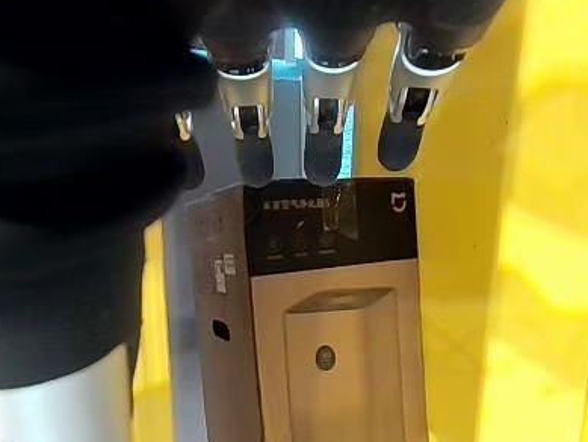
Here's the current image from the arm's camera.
From the camera's point of view, is the point at (94, 146) more than 40 mm away?
yes
Along the viewing direction, how far away is the point at (212, 29) in millimeters? A rough figure will do.
~75 mm
Please compute the straight-line distance between the point at (74, 367) and the point at (312, 118). (in millimeters) A rough figure will do.
~108 mm
What depth would a depth sensor at the camera report for the point at (312, 118) in millimeters? A rough figure will do.
~156 mm
In this picture, how far from the camera is the point at (30, 418) in millimeters? A rough figure will do.
~82 mm
How far is the point at (74, 367) from where the picture was taken in millimeters? A rough figure will do.
~80 mm
Please tell me the depth of the point at (35, 394) as seen from the camera. (in millimeters) A rough figure will do.
~80 mm
